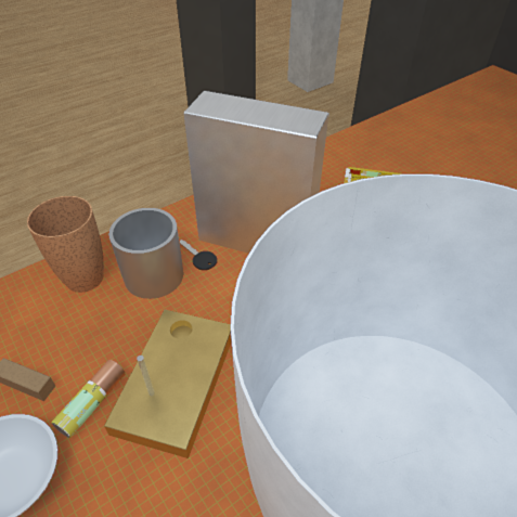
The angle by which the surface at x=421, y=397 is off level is 0°.
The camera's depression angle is 46°.
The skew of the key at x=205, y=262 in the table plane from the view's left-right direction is 37°.
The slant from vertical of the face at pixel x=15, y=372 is 90°.
